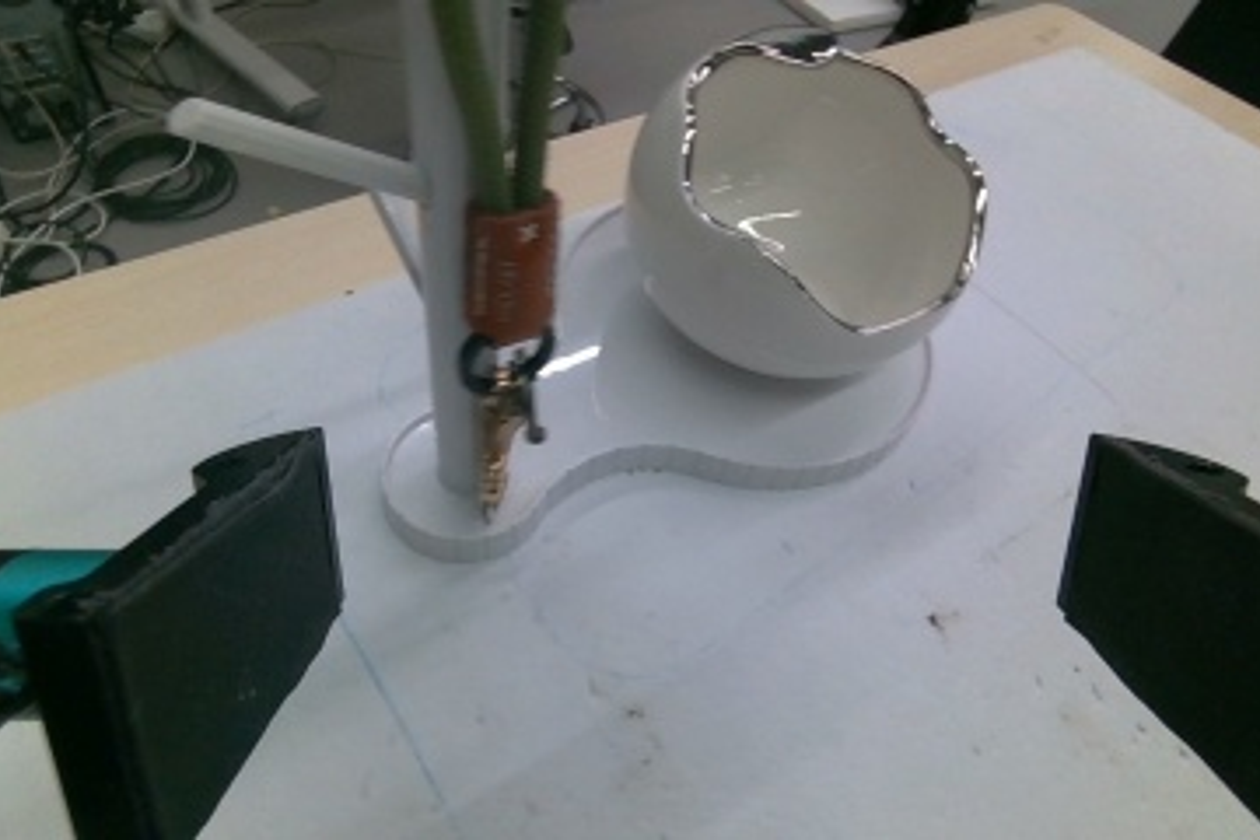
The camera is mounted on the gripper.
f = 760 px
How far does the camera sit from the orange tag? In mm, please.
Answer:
165mm.
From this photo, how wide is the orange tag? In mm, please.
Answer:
Close to 20mm.
